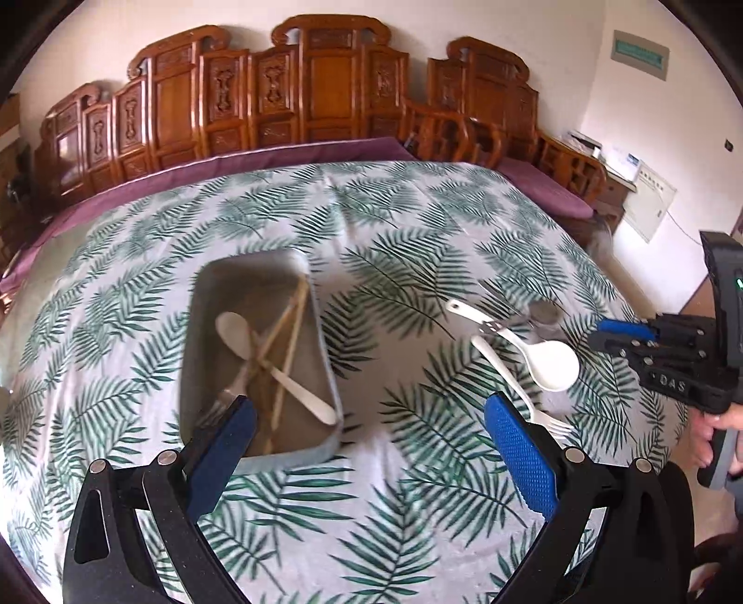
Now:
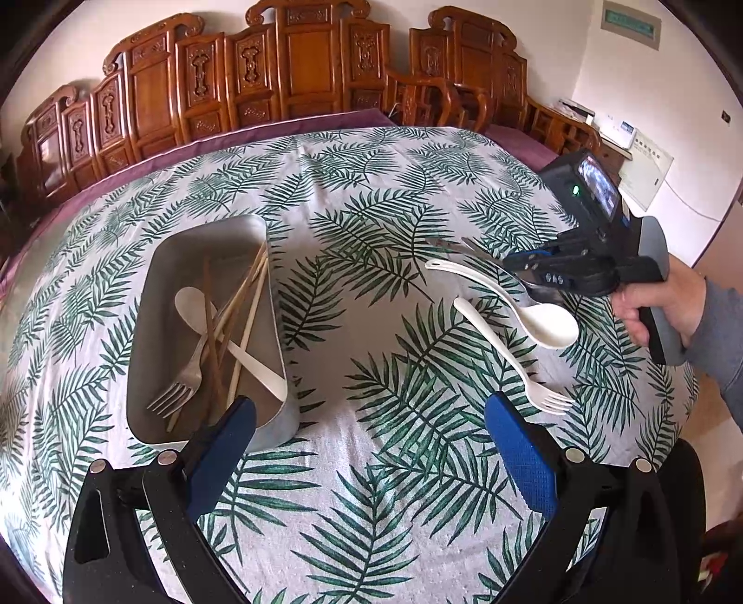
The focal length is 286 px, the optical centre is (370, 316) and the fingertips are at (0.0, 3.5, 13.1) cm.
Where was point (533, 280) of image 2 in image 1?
[540, 319]
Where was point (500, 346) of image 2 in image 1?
[510, 379]
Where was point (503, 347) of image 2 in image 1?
[513, 380]
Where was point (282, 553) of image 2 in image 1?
[320, 557]
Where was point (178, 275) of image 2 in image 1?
[217, 299]
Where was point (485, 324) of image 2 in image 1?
[498, 359]
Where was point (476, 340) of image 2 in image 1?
[490, 374]
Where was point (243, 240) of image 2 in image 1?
[283, 272]
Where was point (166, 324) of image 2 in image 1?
[206, 346]
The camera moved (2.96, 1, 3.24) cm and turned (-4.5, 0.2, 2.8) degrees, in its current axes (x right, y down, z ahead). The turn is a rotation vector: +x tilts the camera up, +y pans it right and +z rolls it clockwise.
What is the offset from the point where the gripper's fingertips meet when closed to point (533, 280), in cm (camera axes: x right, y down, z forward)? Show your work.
In image 1: (540, 319)
Lens distortion: too large to triangulate
Estimated depth ~ 21.8 cm
Right of the camera ~ 14.1 cm
Down from the camera ~ -3.1 cm
From the fingertips = (right, down, depth) - fingertips = (14.1, -3.1, 21.8) - (0.0, 3.5, 13.1) = (14.1, -6.6, 8.7) cm
Between the fingers? no
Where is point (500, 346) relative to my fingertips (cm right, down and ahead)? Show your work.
In image 1: (510, 379)
Lens distortion: too large to triangulate
Estimated depth ~ 23.4 cm
Right of the camera ~ 11.4 cm
Down from the camera ~ 2.7 cm
From the fingertips = (right, down, depth) - fingertips = (11.4, 2.7, 23.4) - (0.0, 3.5, 13.1) = (11.4, -0.8, 10.3) cm
Between the fingers? no
